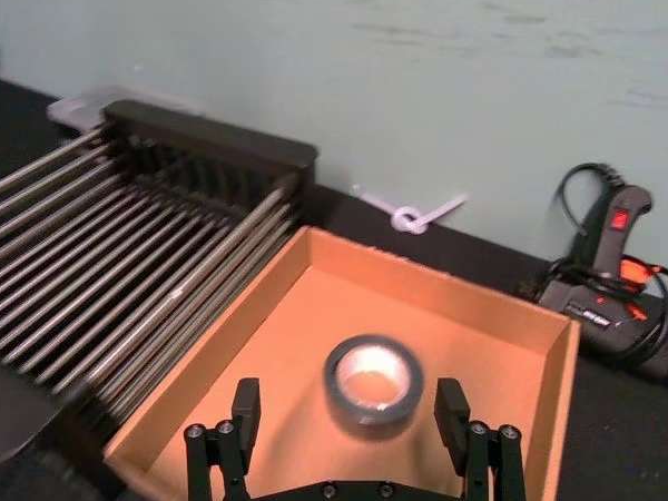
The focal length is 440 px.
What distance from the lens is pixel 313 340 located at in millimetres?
308

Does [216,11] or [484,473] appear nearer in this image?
[484,473]

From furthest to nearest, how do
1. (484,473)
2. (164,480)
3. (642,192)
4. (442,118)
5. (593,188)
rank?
(442,118) > (593,188) > (642,192) > (164,480) > (484,473)

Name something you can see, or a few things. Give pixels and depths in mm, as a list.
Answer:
- power drill (614, 271): 278 mm
- silver tape (374, 376): 285 mm
- brown box (310, 354): 299 mm

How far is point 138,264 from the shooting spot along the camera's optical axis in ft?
1.173

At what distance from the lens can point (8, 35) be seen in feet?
2.019

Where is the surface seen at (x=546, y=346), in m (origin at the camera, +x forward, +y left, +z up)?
(0.293, -0.143, -0.065)

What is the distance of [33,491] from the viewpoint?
0.770 feet

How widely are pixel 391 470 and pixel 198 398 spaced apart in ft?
0.404

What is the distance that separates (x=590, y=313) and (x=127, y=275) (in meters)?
0.338

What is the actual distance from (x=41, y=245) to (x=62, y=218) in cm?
2.8

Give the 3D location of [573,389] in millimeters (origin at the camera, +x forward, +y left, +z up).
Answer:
(279, -155, -90)

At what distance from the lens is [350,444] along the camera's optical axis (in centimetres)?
25.2

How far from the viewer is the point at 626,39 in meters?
0.254

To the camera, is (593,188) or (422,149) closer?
(593,188)

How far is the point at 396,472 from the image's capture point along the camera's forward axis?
0.789ft

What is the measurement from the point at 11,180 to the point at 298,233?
0.220 m

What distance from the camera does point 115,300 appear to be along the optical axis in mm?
329
